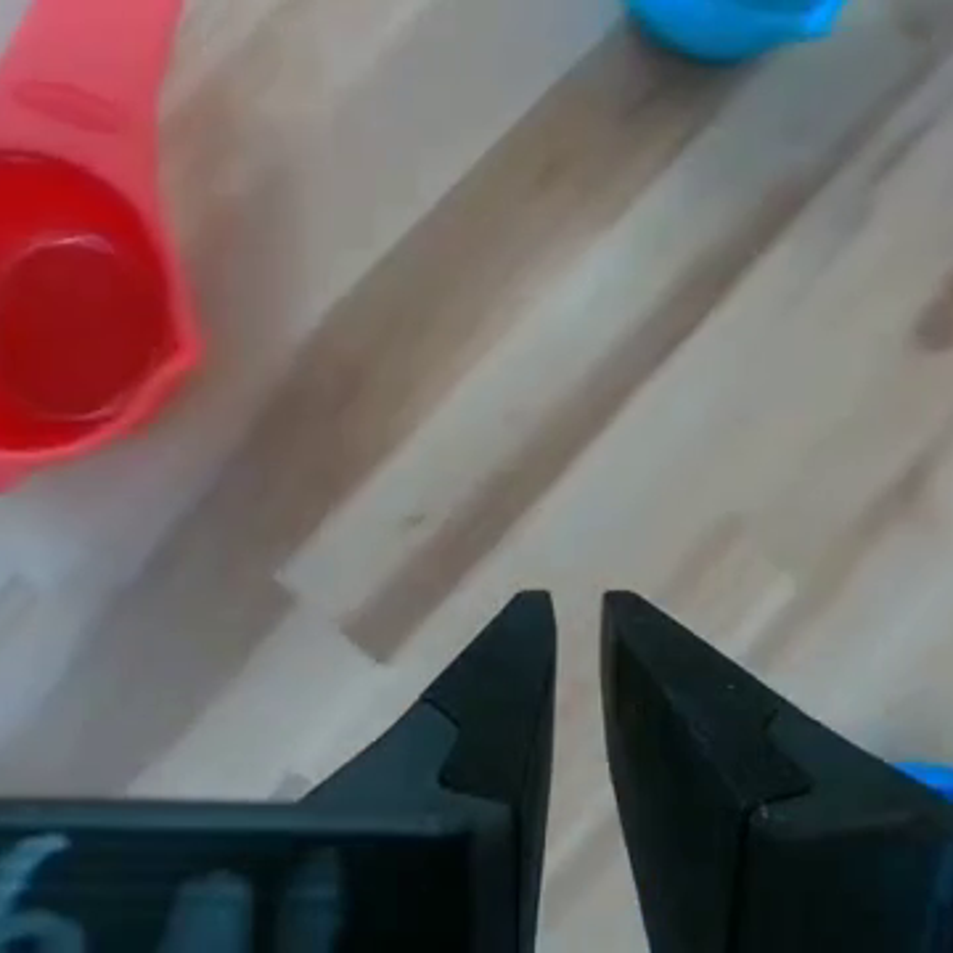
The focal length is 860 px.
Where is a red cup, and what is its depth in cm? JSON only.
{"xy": [17, 318], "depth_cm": 24.0}
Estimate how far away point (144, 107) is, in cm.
20.7
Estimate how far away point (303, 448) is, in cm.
26.3
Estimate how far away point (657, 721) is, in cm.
7.9
